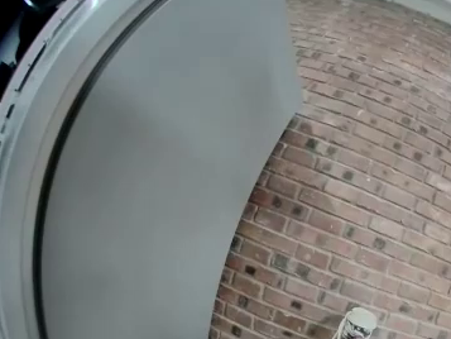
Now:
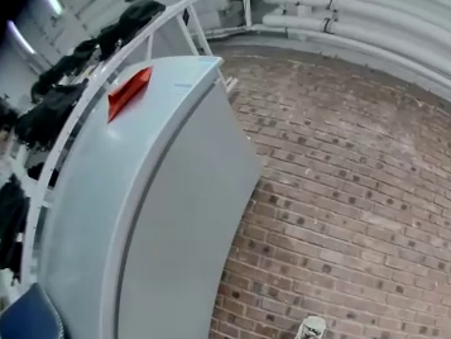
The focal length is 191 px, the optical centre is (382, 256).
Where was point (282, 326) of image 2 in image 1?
[312, 318]
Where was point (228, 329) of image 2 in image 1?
[237, 315]
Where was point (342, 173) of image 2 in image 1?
[406, 121]
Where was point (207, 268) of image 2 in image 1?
[210, 230]
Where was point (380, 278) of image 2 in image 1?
[446, 263]
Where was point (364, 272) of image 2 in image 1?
[427, 253]
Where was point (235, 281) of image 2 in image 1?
[250, 251]
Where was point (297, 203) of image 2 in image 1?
[345, 151]
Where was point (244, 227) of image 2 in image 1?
[268, 177]
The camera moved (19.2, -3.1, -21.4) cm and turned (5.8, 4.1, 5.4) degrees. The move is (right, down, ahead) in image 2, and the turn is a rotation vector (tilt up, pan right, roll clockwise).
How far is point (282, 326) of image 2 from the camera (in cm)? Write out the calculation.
Match in image 1: (312, 318)
Lens distortion: too large to triangulate
Depth by eye ≈ 76.3 cm
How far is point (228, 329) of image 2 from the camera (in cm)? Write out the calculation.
Match in image 1: (237, 315)
Lens distortion: too large to triangulate
Depth by eye ≈ 69.8 cm
